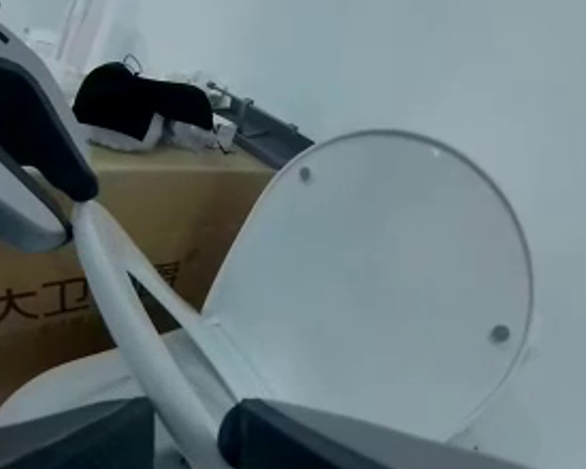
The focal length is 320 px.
Q1. What depth does the camera see the spot at [342, 86] at? Give it in inches. A rough figure will do.
A1. 24 in

Q2. What depth does the camera see the spot at [229, 50] at? Give it in inches. A rough figure will do.
A2. 31 in

Q3. What depth does the camera see the spot at [382, 86] at? Give it in inches. A rough figure will do.
A3. 23 in

Q4. What depth does the camera see the spot at [201, 427] at? Give it in inches. A rough figure will do.
A4. 4 in

Q5. What depth does the camera see the spot at [463, 391] at? Give it in inches. A rough figure will do.
A5. 12 in

Q6. What depth does the camera see the spot at [41, 316] at? Give it in inches. A rough figure will do.
A6. 16 in

Q7. Estimate the camera's range to the spot at [9, 171]. Give it in inches. A rough figure will do.
A7. 4 in

Q8. Give me the direct distance from the spot at [342, 86] to the spot at [41, 316]. Give it in inches. A rough figure will do.
A8. 27 in

